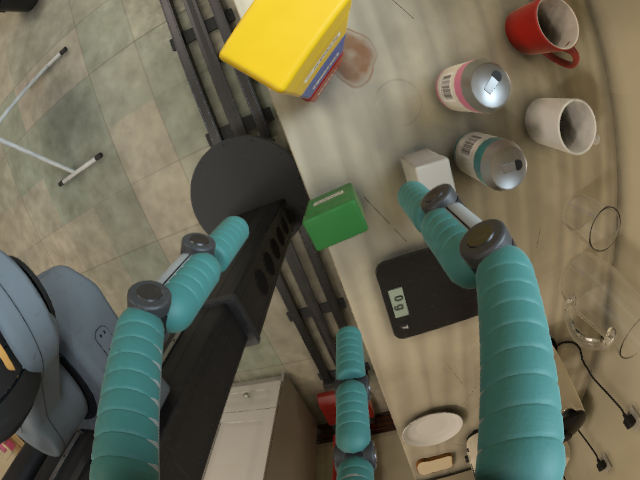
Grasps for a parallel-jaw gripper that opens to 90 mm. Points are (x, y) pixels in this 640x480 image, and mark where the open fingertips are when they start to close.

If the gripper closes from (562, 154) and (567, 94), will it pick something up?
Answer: Yes

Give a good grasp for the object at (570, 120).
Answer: [[562, 154], [566, 94]]

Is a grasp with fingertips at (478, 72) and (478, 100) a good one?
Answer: No

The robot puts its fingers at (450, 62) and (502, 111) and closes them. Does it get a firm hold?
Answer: Yes

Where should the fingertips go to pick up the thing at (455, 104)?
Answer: [[471, 52], [482, 121]]

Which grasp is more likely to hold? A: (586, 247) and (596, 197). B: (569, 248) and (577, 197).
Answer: A

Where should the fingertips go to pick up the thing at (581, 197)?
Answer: [[583, 245], [605, 199]]

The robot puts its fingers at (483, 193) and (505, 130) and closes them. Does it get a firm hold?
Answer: Yes

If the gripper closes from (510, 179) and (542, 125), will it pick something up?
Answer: No

